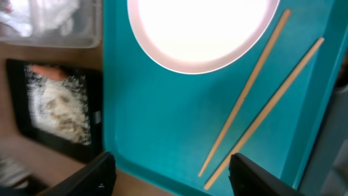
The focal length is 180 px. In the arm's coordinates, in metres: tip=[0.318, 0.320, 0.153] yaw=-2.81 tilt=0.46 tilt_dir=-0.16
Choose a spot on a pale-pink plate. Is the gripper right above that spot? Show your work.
Pale-pink plate: at (201, 32)
Spot straight below the gripper: (220, 100)
Error right in the picture ≈ -0.028 m
Error up in the picture ≈ 0.087 m
Picture right, in the arm's axes = (cos(yaw), sin(yaw)) = (cos(-2.81), sin(-2.81)) = (-0.946, -0.326)
Picture up, in the arm's axes = (-sin(yaw), cos(yaw)) = (0.326, -0.946)
Move = error right · picture right + error up · picture up = -0.028 · (-0.946, -0.326) + 0.087 · (0.326, -0.946) = (0.055, -0.073) m
Target = tip + move = (0.318, 0.320) + (0.055, -0.073) = (0.373, 0.247) m
Length of the move = √(0.055² + (-0.073)²) = 0.091 m
Lined up (within 0.02 m)? 0.091 ≥ 0.02, so no
